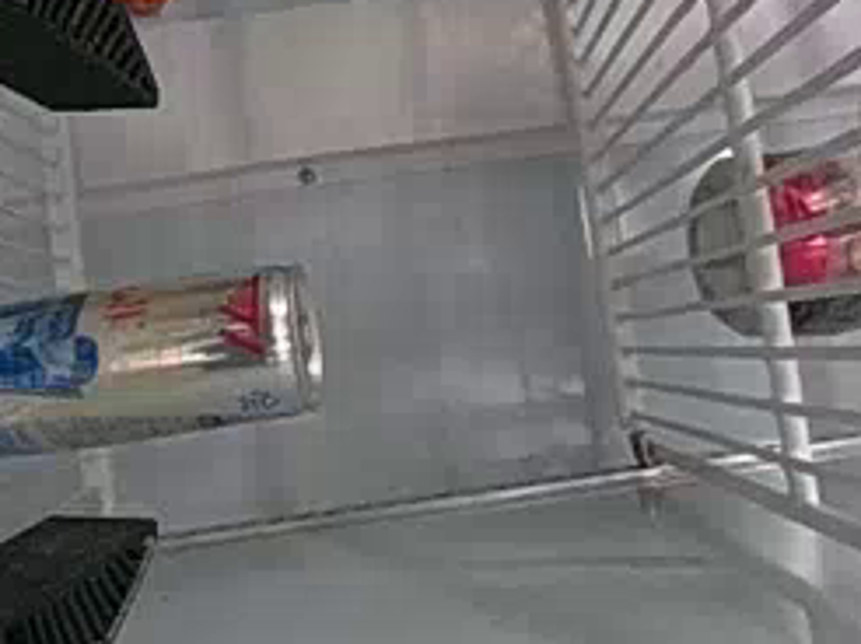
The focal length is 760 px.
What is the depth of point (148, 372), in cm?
24.0
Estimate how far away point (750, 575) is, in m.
0.228
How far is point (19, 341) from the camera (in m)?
0.240
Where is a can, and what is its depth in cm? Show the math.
Location: (110, 365)
Edges: (93, 293), (113, 442)
Apparent span = √((113 − 93)² + (442 − 293)²) = 150 px
Actual span ≈ 4.9 cm
Distance from the camera = focal length × actual span ÷ apparent span = 760 × 4.9 ÷ 150 = 24.8 cm
